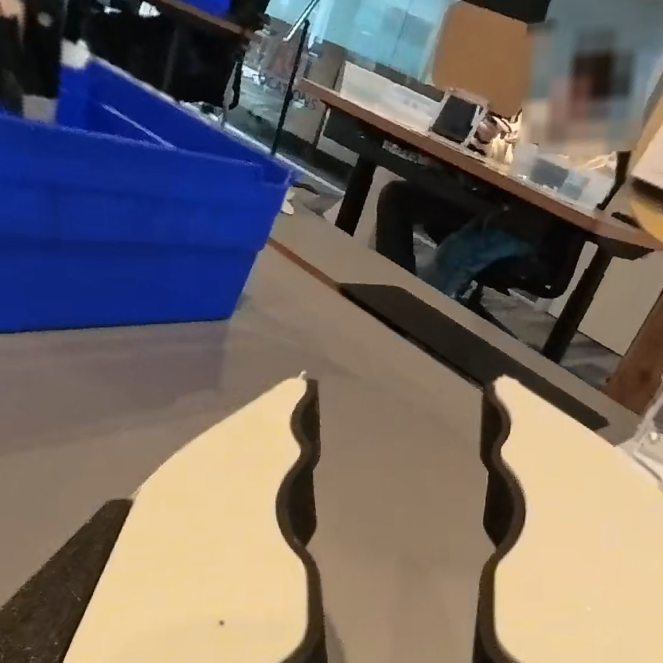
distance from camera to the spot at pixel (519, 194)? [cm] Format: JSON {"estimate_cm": 176.3}
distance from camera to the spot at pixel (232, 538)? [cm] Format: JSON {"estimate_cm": 8.4}
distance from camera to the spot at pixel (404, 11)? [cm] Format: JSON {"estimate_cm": 501.2}
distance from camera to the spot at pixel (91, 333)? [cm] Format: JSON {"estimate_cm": 35.8}
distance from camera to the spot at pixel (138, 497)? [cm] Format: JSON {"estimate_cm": 9.3}
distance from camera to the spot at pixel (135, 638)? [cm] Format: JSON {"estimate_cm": 6.9}
